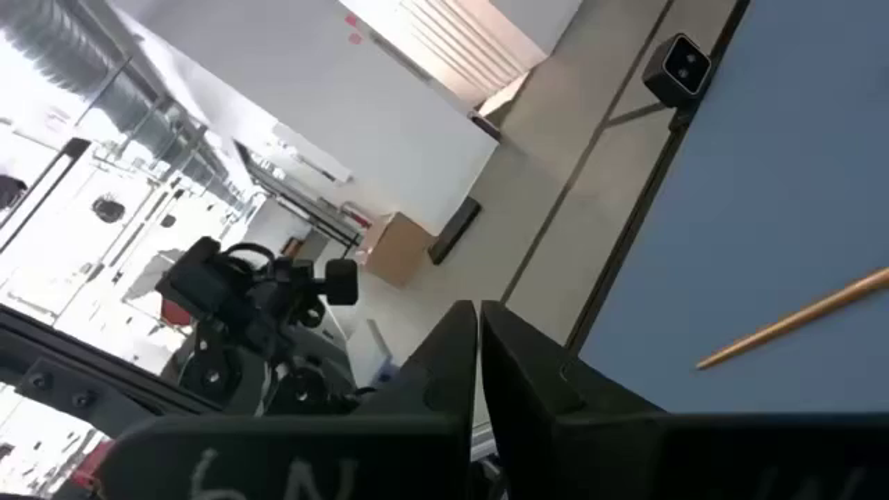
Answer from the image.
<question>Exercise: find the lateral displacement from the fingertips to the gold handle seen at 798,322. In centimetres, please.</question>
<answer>right: 17.1 cm</answer>
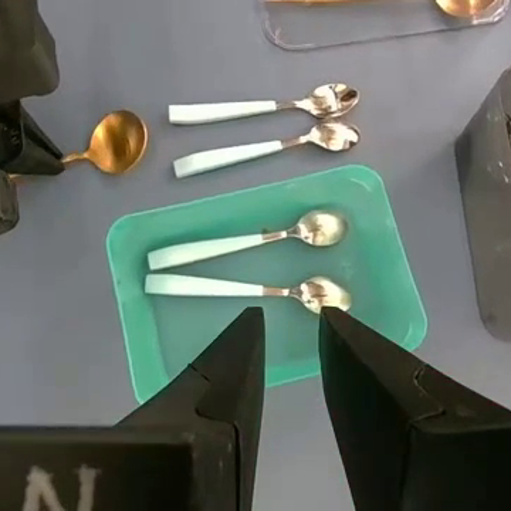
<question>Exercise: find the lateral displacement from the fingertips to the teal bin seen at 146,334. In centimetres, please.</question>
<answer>left: 8.9 cm</answer>
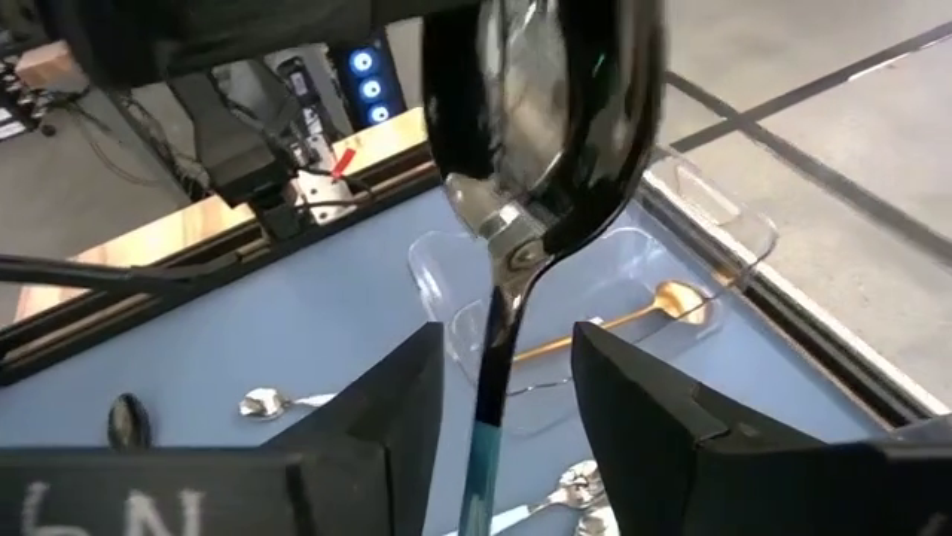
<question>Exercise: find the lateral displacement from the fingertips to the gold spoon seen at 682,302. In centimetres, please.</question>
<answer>right: 17.7 cm</answer>
